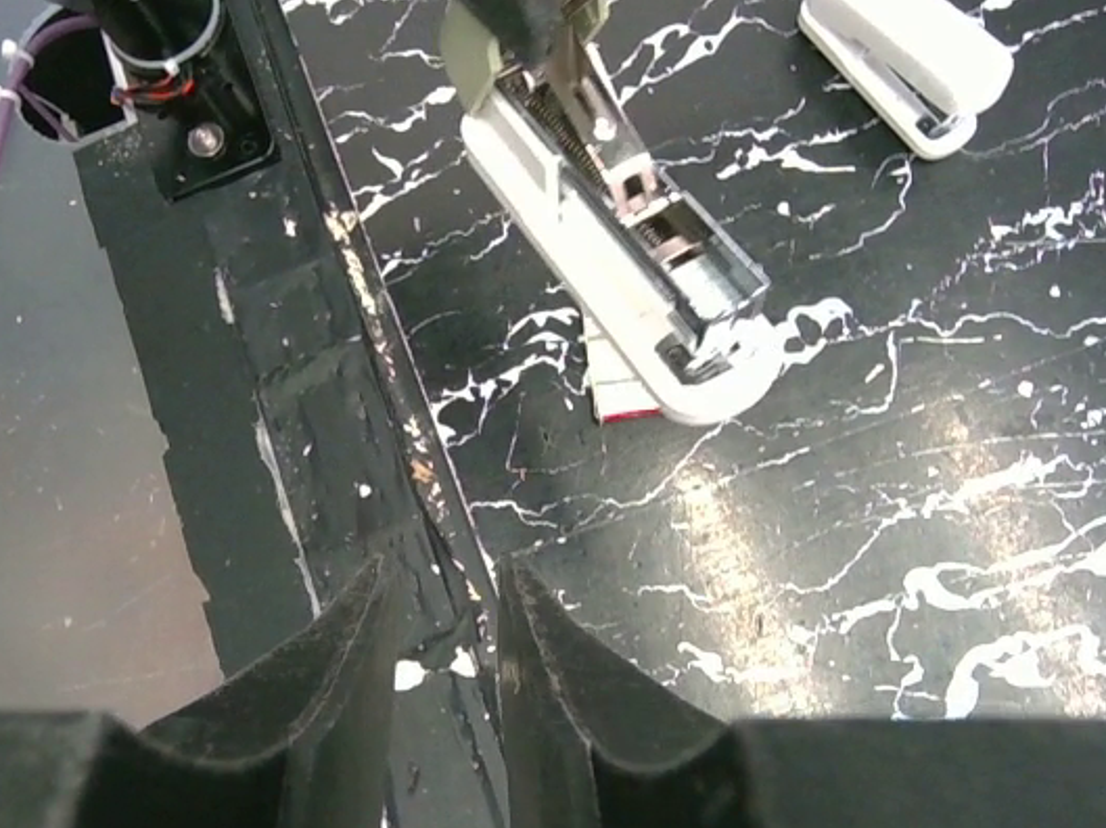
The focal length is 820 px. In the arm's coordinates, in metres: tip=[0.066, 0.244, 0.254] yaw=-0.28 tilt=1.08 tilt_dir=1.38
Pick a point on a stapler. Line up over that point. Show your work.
Stapler: pixel (925, 63)
Going straight down, the gripper lands at: (530, 616)
Error right in the picture ≈ 0.179 m
Error up in the picture ≈ 0.237 m
Picture right, in the arm's axes = (cos(yaw), sin(yaw)) = (cos(-0.28), sin(-0.28)) = (0.961, -0.276)
Picture up, in the arm's axes = (-sin(yaw), cos(yaw)) = (0.276, 0.961)
Move = error right × picture right + error up × picture up = 0.179 × (0.961, -0.276) + 0.237 × (0.276, 0.961) = (0.237, 0.178) m
New position = tip + move = (0.066, 0.244) + (0.237, 0.178) = (0.303, 0.422) m
Length of the move = √(0.237² + 0.178²) = 0.296 m
Lined up to begin with (within 0.02 m)? 0.296 ≥ 0.02, so no
